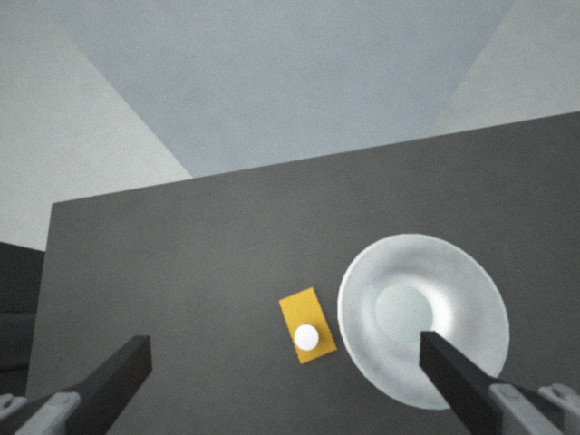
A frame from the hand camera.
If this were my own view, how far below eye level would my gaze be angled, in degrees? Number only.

71

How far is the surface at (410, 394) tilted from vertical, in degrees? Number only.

20

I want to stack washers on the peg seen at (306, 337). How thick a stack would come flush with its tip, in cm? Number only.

5.3

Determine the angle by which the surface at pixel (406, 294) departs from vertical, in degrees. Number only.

90

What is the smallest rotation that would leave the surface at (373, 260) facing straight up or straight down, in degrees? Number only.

57

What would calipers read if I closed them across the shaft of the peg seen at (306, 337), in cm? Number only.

2.0

